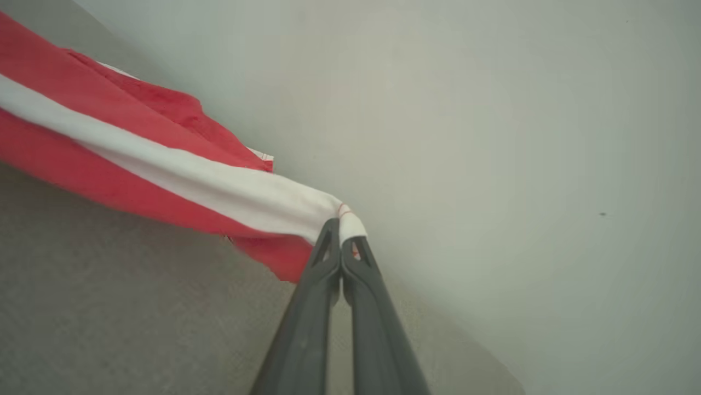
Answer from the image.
Question: The point at <421, 274> or the point at <543, 152>, which one's closer?
Answer: point at <543, 152>

Question: The point at <92, 272> or the point at <429, 236>, which one's closer?
Answer: point at <92, 272>

Question: The point at <541, 59> or the point at <527, 368>, which one's closer?
Answer: point at <541, 59>

Question: Give the depth of the point at <406, 178> relative to the camera. I need it in cm.
Answer: 42.9

